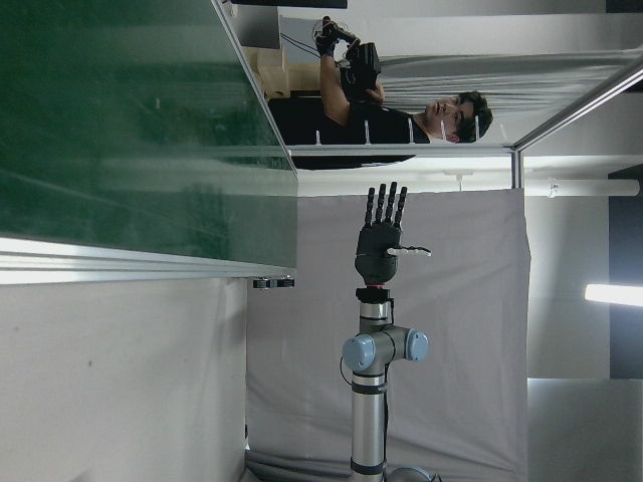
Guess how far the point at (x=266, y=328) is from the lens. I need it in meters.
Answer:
1.6 metres
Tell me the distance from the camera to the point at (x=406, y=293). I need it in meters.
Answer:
1.6 metres
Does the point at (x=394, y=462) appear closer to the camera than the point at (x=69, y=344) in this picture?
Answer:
No
